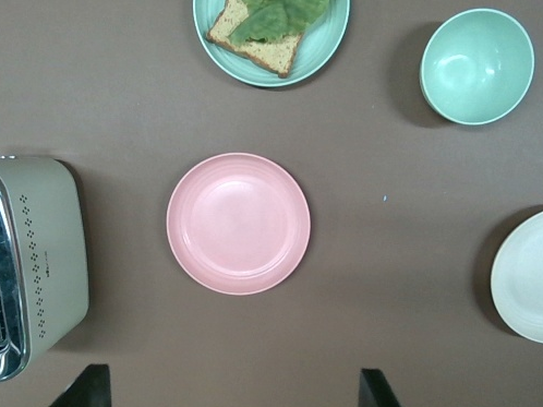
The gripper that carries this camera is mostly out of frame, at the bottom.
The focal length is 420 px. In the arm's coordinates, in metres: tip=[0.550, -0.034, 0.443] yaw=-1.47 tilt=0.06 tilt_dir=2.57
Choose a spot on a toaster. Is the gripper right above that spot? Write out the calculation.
Toaster: at (0, 216)
Where the gripper would land: (266, 233)
Error right in the image ≈ -0.273 m
Error up in the image ≈ 0.045 m
Image right, in the arm's axes = (cos(yaw), sin(yaw)) = (cos(-1.47), sin(-1.47)) = (0.101, -0.995)
Image up, in the arm's axes = (-sin(yaw), cos(yaw)) = (0.995, 0.101)
Move = error right × image right + error up × image up = -0.273 × (0.101, -0.995) + 0.045 × (0.995, 0.101) = (0.017, 0.276) m
New position = tip + move = (0.550, -0.034) + (0.017, 0.276) = (0.567, 0.242) m
Distance to move = √(0.017² + 0.276²) = 0.277 m
Lined up (within 0.02 m)? 0.277 ≥ 0.02, so no
